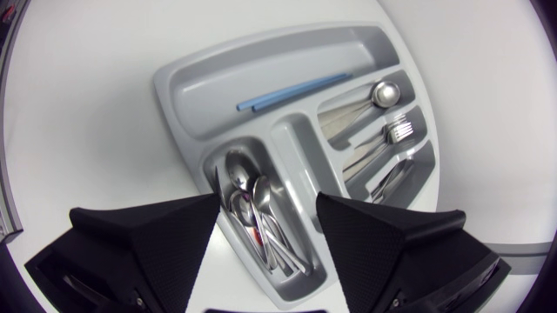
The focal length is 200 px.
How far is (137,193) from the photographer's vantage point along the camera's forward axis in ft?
0.52

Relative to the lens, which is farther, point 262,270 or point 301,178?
point 301,178

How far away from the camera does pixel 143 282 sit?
42 mm

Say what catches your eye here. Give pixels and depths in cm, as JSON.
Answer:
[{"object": "thin light blue stick", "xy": [294, 91], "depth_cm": 23.1}]

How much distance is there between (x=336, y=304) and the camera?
0.743 ft

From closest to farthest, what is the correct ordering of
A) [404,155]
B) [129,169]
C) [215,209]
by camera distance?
[215,209]
[129,169]
[404,155]

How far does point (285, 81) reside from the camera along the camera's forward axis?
0.763ft

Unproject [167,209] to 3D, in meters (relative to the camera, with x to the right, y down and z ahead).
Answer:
(-0.039, 0.024, 0.065)

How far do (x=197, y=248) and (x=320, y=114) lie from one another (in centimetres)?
20.8

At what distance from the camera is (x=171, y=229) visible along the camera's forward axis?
62 mm

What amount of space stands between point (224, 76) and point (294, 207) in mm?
155

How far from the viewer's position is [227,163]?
18.6 centimetres

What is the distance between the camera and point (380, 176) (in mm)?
246

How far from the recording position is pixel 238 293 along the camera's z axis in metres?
0.18

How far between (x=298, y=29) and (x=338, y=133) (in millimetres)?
140

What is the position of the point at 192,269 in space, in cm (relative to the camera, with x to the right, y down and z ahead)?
(-3.8, 6.0, 7.7)

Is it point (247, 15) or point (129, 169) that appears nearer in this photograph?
point (129, 169)

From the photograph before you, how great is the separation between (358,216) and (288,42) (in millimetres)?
207
